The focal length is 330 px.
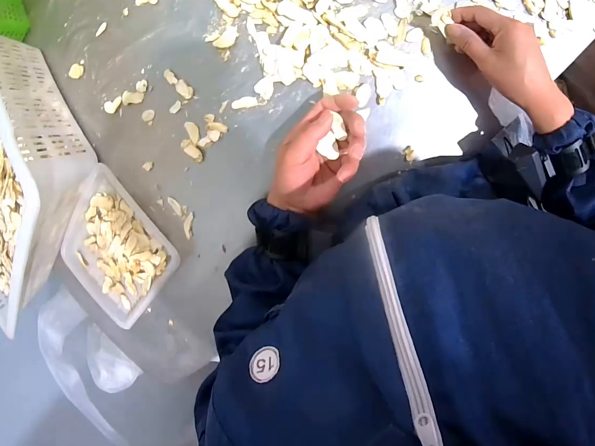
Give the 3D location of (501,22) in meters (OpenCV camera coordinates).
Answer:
(0.190, -0.189, 0.222)

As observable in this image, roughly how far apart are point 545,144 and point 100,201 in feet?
2.049

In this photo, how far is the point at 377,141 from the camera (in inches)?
14.70

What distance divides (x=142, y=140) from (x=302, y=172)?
0.861 ft

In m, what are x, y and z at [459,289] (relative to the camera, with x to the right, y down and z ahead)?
(0.095, 0.043, 0.178)

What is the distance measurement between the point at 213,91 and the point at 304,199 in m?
0.186

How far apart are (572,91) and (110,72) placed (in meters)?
1.243

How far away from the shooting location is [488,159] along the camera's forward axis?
1.136ft

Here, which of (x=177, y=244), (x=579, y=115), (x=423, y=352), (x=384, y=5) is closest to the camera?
(x=423, y=352)

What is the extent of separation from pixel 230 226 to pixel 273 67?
219mm

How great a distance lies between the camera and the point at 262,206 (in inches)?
15.35

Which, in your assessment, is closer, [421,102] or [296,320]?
[296,320]

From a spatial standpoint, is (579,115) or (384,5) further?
(384,5)

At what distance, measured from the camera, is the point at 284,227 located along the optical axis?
0.378 m

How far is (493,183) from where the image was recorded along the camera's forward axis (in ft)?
1.159

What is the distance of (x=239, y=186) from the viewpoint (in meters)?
0.428

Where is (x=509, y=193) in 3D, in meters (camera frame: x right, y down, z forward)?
(0.270, -0.030, 0.355)

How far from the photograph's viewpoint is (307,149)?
0.333 metres

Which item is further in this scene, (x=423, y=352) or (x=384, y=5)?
(x=384, y=5)

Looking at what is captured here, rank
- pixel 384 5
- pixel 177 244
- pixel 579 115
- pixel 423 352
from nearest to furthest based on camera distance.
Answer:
pixel 423 352 < pixel 579 115 < pixel 384 5 < pixel 177 244

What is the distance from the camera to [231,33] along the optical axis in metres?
0.357

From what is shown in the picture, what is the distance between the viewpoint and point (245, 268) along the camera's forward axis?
1.294 feet

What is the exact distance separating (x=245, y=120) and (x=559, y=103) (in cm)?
36.3
